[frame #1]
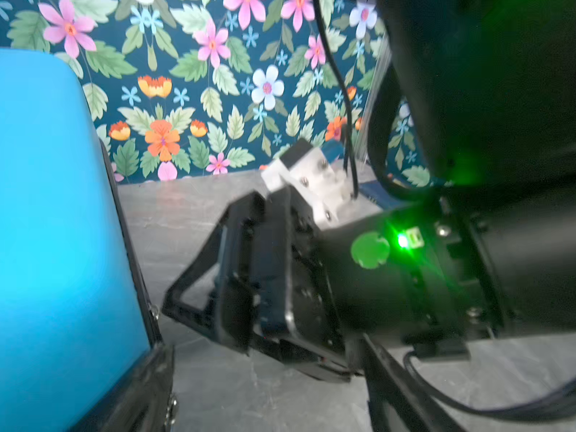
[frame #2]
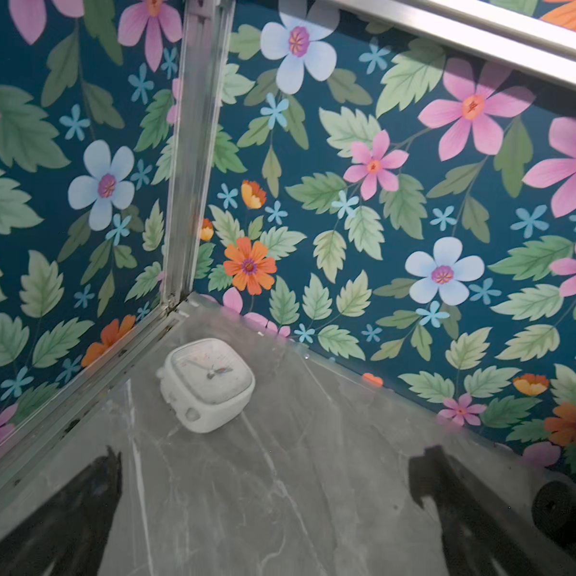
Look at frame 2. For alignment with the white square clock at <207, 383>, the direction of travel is left.
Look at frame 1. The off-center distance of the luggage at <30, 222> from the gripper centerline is eight centimetres to the left.
